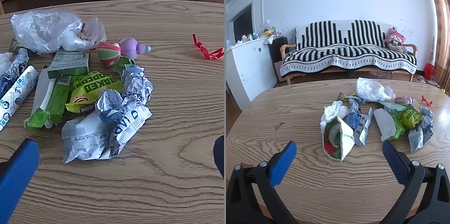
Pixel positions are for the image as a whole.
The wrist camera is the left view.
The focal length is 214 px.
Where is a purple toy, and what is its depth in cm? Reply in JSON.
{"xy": [131, 46], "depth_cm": 31.7}
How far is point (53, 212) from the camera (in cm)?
19.7
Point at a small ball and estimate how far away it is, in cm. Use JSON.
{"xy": [109, 53], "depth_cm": 31.1}
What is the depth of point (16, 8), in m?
1.487
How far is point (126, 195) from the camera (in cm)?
21.1
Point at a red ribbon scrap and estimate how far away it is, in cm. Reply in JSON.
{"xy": [209, 56], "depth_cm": 34.3}
